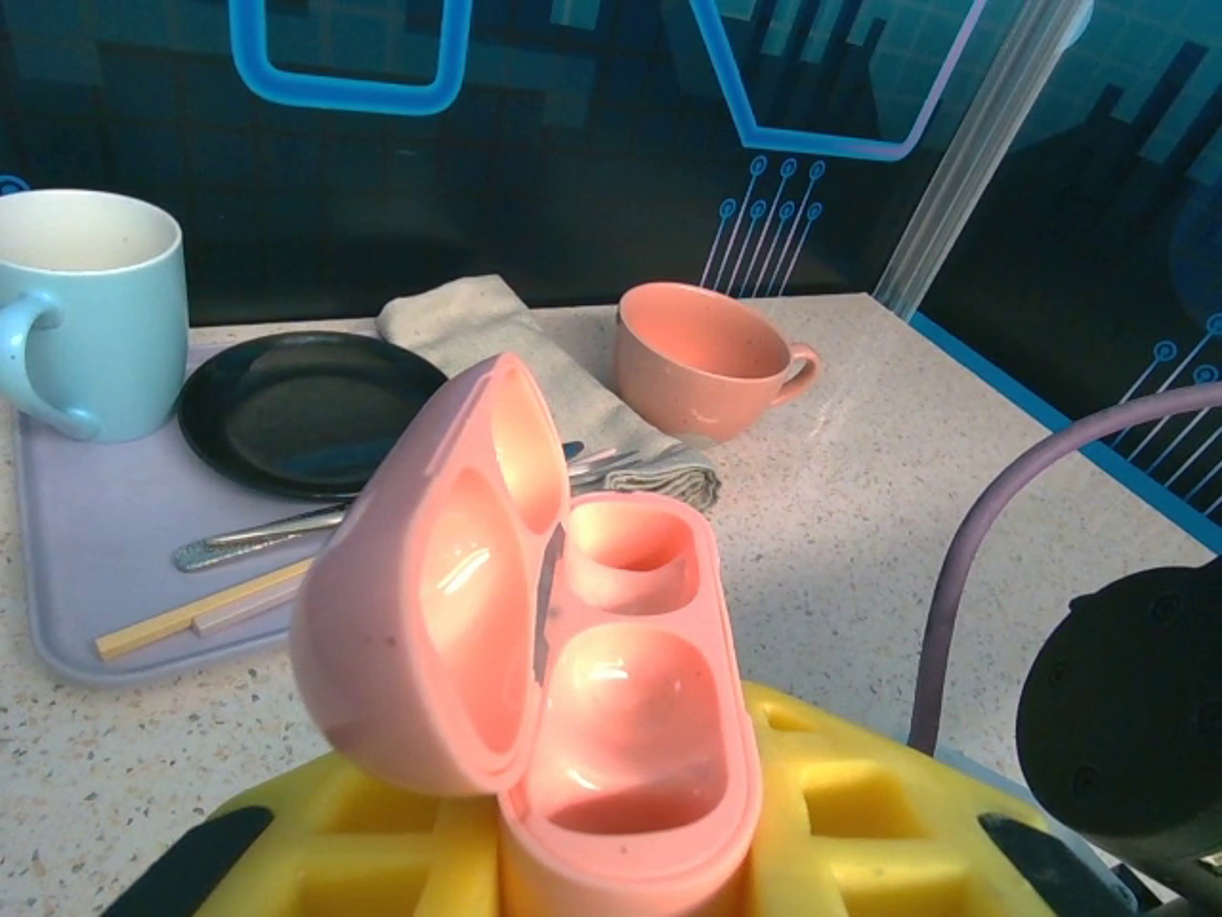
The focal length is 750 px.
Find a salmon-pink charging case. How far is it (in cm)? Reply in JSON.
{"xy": [503, 639], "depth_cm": 6.7}
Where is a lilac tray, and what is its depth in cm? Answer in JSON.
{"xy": [107, 511], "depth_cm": 34.7}
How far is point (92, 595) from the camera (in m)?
0.312
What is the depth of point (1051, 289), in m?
0.715
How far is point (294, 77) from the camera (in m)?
0.419
